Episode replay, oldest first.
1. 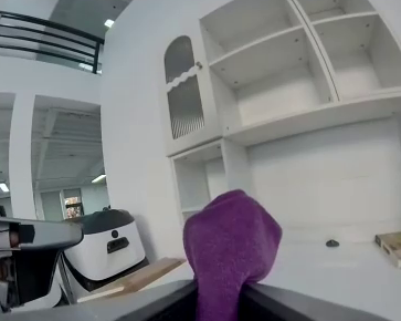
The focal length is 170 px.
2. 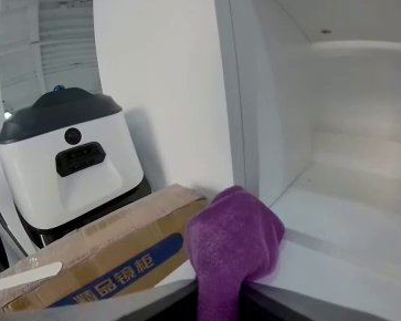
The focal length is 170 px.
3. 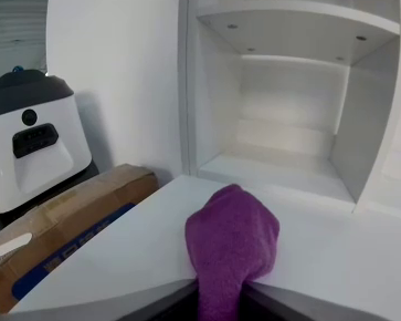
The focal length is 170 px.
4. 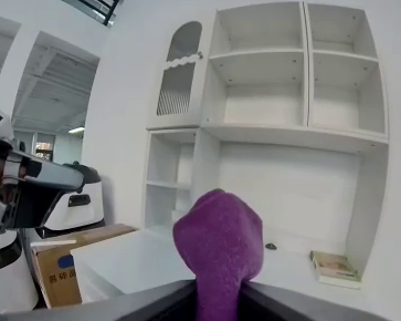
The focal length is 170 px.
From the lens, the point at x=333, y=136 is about 471 millimetres away.
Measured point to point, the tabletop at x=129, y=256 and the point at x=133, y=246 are 84 millimetres apart.
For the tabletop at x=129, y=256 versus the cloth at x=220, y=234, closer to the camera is the cloth.
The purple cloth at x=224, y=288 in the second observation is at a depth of 77 millimetres.
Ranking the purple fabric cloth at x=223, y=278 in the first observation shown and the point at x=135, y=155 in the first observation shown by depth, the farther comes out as the point at x=135, y=155 in the first observation shown.
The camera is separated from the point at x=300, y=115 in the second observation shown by 205 millimetres.
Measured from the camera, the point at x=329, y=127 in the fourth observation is 454 millimetres away.
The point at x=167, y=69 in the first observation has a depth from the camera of 809 millimetres.
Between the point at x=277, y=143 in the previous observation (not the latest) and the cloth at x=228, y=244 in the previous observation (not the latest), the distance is 378 millimetres.
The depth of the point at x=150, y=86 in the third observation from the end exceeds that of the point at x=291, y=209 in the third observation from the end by 530 millimetres.
